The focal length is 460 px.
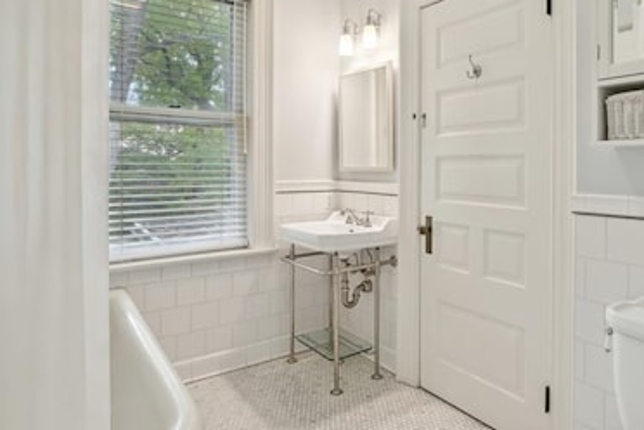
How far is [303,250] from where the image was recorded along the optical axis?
297 cm

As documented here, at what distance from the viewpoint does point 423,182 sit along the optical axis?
235 cm

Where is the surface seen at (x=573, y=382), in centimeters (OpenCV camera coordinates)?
(94, 61, 164)

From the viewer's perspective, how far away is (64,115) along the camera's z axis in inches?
25.3

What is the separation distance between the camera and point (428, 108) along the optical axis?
2.27 metres

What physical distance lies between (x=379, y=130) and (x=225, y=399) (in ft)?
5.20

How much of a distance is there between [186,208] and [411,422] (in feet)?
5.25

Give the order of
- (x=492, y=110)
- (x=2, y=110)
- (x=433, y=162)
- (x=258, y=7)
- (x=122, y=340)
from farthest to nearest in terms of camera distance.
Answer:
(x=258, y=7) → (x=433, y=162) → (x=492, y=110) → (x=122, y=340) → (x=2, y=110)

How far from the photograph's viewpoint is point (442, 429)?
2.10m

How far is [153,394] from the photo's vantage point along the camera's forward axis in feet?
3.70

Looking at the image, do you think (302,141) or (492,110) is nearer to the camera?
(492,110)

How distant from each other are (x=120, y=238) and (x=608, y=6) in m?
2.43

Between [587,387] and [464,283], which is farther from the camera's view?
[464,283]

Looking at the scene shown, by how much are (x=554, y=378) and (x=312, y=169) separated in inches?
72.1

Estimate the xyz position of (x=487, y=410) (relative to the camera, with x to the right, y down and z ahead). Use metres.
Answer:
(0.76, 0.86, 2.08)

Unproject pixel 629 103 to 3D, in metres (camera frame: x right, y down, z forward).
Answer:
(0.97, -0.35, 1.28)

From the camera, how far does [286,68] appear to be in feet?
9.18

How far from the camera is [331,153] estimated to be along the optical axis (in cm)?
304

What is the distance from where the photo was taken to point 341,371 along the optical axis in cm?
271

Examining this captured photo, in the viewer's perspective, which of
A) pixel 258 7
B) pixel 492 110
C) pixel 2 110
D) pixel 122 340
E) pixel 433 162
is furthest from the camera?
pixel 258 7

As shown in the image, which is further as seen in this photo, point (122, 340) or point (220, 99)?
point (220, 99)

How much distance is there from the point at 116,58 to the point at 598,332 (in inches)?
98.2

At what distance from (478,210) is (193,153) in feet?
5.26
